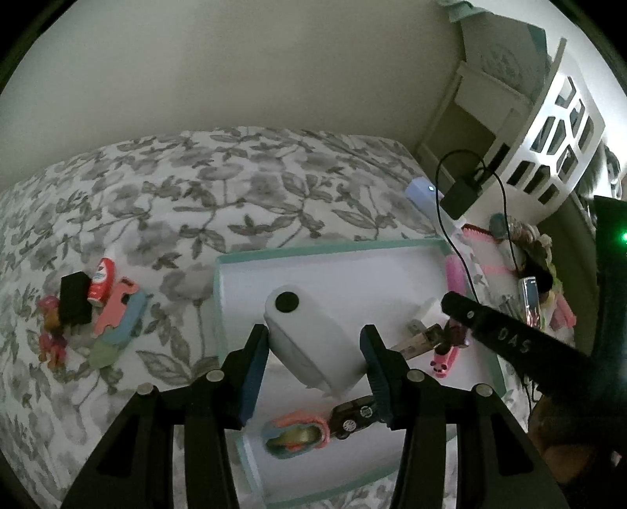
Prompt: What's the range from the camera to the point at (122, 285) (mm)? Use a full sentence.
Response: Along the camera's viewing axis, the point at (122, 285) is 186 mm out.

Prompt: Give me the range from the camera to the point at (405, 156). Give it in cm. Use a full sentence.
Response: In camera coordinates, the point at (405, 156) has a depth of 46.8 cm.

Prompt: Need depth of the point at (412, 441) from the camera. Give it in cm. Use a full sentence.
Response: The range from the camera to the point at (412, 441) is 4.9 cm.

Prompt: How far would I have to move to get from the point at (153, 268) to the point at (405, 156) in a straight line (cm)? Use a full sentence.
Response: The distance separating the point at (153, 268) and the point at (405, 156) is roughly 51.8 cm.

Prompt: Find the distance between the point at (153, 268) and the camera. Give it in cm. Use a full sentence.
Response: Measured from the camera, the point at (153, 268) is 22.3 cm away.

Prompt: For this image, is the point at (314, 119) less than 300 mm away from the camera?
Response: Nope

